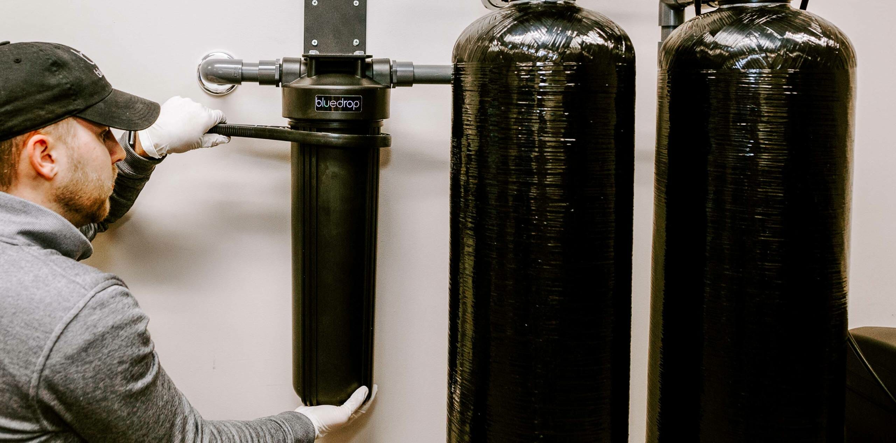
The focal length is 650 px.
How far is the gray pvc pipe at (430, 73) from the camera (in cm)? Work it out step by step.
Edge pixels: (413, 74), (452, 74)
Physical span ~ 5.9 cm
Span in the image = 452 - 413 = 39 px
Depth = focal length * physical span / span in the image = 650 * 5.9 / 39 = 98.3 cm
